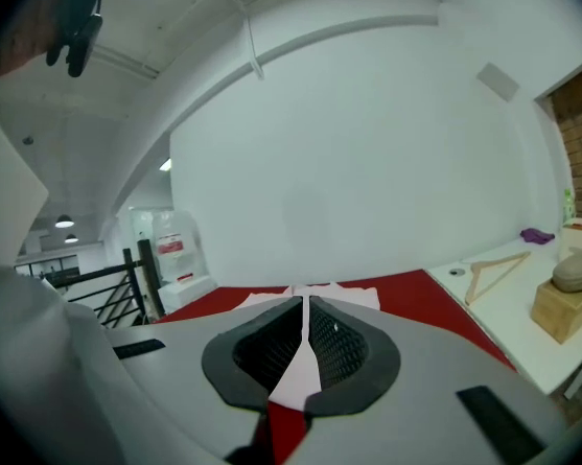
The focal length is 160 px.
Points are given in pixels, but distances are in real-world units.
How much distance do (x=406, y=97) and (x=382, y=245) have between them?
0.698 meters

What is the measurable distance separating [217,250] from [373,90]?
125.3cm

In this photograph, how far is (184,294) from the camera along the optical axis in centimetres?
80.8

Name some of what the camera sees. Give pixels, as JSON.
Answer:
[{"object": "garment", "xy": [329, 295]}]

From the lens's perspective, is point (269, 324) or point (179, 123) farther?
point (179, 123)

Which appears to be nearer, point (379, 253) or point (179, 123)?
point (379, 253)

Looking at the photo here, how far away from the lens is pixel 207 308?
715mm

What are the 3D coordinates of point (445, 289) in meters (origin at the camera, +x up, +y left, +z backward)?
(-0.197, -0.490, -0.359)

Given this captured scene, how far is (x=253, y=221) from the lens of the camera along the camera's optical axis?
847mm

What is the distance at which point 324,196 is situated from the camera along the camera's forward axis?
68.1 centimetres

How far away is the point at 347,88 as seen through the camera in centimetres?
55.5

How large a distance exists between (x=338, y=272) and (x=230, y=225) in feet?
2.156

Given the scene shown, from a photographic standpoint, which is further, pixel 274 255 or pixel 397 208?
pixel 274 255

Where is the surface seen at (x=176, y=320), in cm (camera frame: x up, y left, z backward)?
(-41.6, 54.3, -61.5)

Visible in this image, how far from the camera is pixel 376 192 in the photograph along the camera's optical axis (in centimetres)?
59.1

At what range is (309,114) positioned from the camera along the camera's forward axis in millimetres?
648

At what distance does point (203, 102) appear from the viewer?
919 mm

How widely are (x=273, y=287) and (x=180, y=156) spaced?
4.070 ft
